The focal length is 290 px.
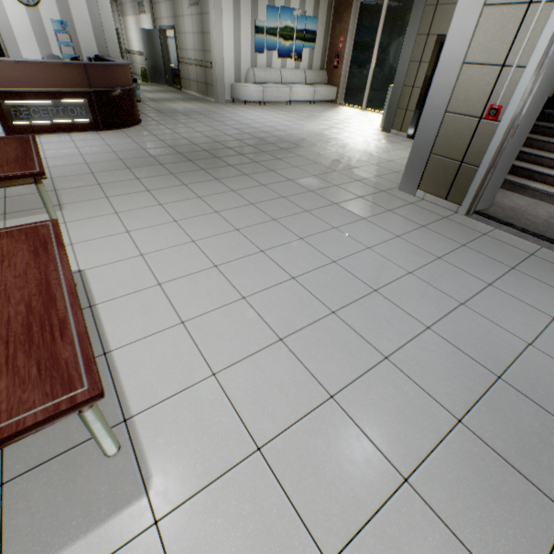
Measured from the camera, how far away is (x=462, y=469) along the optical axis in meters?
1.45

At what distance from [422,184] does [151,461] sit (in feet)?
14.6

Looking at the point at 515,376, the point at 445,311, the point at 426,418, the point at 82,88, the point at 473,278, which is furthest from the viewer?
the point at 82,88

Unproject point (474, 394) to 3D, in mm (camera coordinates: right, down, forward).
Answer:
(1193, 706, 1781)

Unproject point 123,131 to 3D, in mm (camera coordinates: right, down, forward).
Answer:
(-3353, -3175, 6331)

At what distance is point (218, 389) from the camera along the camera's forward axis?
1697mm

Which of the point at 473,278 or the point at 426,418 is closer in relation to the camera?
the point at 426,418

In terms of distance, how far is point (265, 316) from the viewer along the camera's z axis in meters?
2.18

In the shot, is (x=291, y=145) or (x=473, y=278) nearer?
(x=473, y=278)

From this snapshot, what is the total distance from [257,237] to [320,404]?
188cm

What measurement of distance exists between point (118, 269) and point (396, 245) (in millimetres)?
2732

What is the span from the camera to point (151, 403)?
161 cm

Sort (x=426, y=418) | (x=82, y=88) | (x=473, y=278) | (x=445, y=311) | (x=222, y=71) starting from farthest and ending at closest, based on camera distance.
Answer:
(x=222, y=71)
(x=82, y=88)
(x=473, y=278)
(x=445, y=311)
(x=426, y=418)

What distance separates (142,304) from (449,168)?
402cm

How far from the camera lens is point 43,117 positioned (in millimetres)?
5526

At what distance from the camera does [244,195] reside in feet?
13.0

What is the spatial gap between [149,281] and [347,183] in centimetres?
342

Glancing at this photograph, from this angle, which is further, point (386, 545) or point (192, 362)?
point (192, 362)

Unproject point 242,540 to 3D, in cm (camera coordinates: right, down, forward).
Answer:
(-14, 106, 119)

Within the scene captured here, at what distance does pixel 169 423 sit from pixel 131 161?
180 inches

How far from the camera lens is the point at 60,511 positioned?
1224 millimetres

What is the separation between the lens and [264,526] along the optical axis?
1.23m

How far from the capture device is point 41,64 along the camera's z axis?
5.15m
